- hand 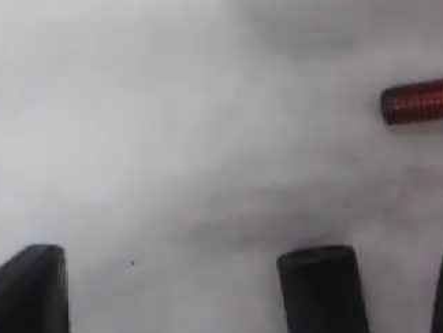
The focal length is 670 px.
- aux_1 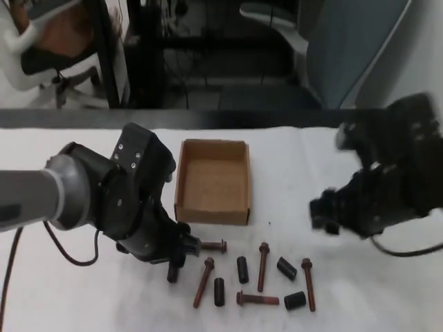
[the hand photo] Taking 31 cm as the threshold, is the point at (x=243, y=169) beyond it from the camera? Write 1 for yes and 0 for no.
0
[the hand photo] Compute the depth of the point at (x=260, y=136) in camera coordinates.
Approx. 16.6 cm.
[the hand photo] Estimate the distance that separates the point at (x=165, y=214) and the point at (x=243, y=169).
Approx. 2.2 cm.
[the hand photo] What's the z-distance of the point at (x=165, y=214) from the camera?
Approx. 16.6 cm.
